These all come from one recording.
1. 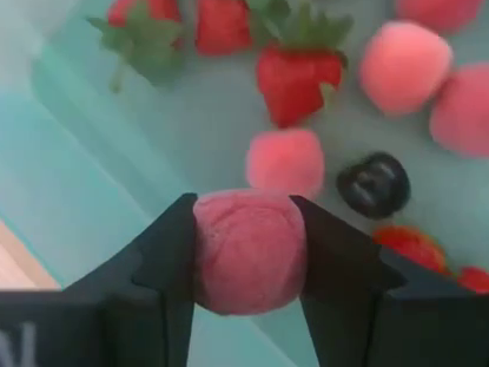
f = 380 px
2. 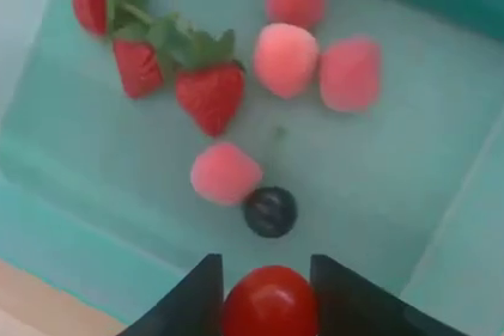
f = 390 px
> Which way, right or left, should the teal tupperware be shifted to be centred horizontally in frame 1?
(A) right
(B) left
A
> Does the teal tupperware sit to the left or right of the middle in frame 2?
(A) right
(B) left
A
